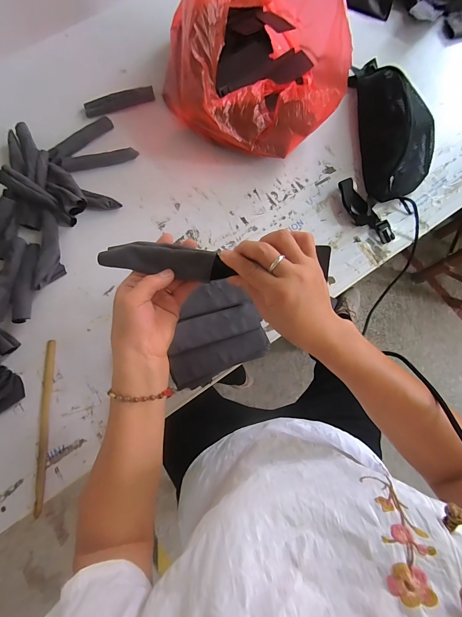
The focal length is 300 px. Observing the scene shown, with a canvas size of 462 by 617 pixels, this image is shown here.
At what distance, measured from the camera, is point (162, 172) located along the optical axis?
600mm

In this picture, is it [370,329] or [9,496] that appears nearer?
[9,496]

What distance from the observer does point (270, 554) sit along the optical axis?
218 mm

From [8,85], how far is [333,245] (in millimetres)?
817

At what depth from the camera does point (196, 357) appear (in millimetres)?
455

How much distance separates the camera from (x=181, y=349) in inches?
17.87

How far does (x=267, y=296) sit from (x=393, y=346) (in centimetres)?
124.1

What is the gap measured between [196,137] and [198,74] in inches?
4.63

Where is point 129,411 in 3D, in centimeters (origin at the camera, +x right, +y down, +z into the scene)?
(-10.8, 10.9, 31.6)

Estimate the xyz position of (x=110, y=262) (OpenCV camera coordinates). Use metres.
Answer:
(-0.148, -0.057, 0.365)

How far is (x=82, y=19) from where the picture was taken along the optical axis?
671 millimetres

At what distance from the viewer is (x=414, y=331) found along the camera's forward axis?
1333 mm

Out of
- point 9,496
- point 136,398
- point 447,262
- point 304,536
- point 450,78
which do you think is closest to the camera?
point 304,536

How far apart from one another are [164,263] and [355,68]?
2.131 feet

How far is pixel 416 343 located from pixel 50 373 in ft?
4.573

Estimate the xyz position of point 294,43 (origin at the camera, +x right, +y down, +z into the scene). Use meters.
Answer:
(0.134, -0.554, 0.624)

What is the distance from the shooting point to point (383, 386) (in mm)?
315

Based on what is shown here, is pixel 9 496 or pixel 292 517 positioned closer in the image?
pixel 292 517

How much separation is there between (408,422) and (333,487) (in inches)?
5.01

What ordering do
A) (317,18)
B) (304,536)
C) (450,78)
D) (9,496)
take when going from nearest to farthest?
(304,536)
(9,496)
(317,18)
(450,78)

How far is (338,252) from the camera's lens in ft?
1.866

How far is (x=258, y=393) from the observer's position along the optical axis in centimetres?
125.0

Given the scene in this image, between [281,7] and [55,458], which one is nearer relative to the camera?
[55,458]
